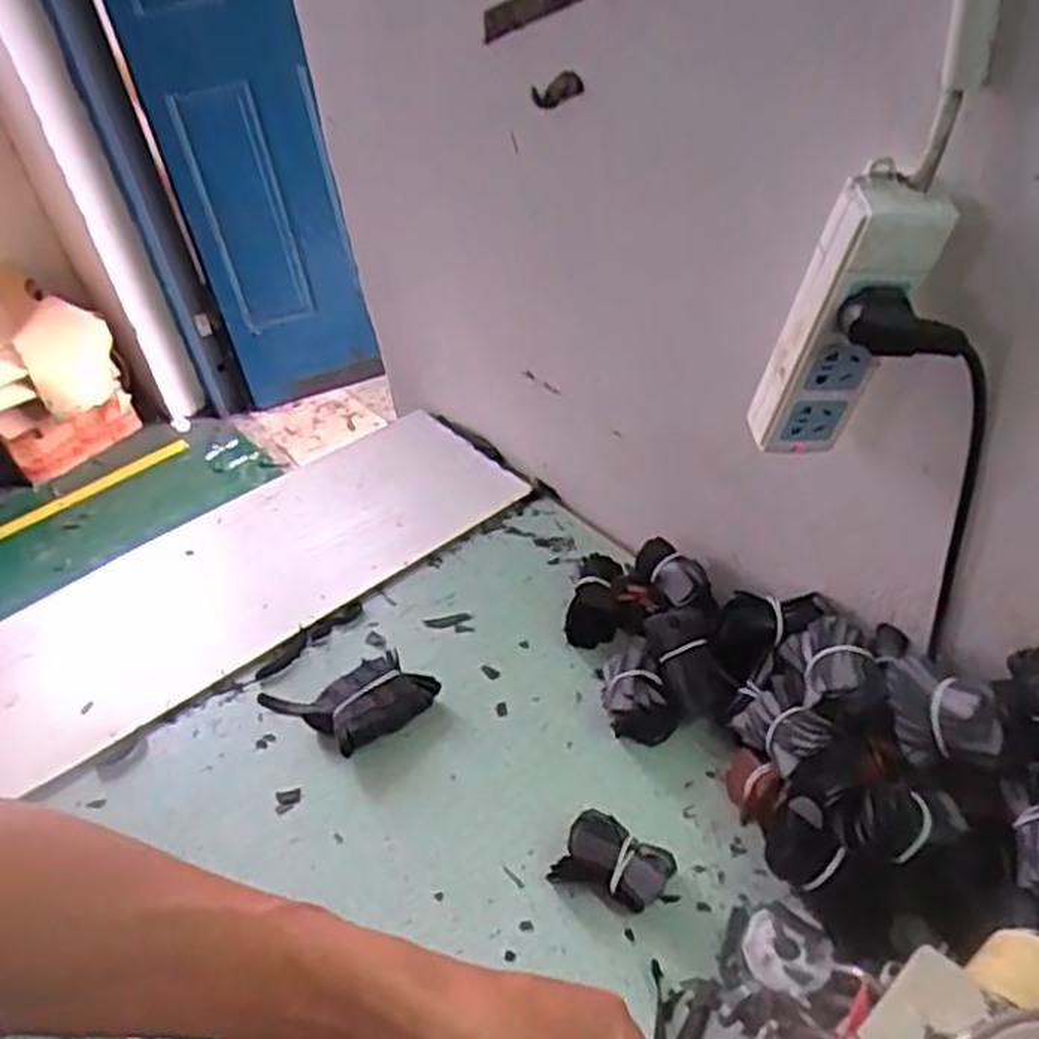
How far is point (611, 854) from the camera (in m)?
0.571
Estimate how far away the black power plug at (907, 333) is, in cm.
46.0
